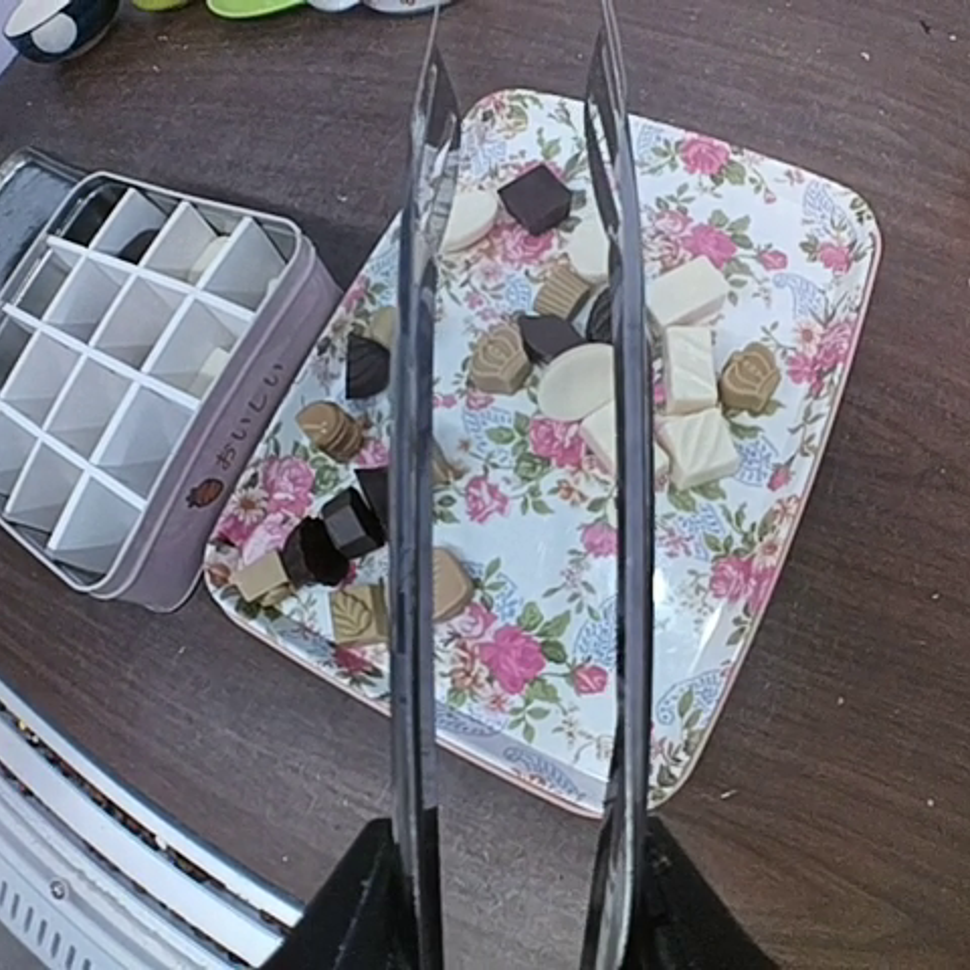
- For a narrow frame that holds only half the photo, right or left, which half should go in so the white divided box @ [110, 348] is included?
= left
- Of the two sideways gaps around the white divided box @ [110, 348], is the gap to the left border the larger one?
= no
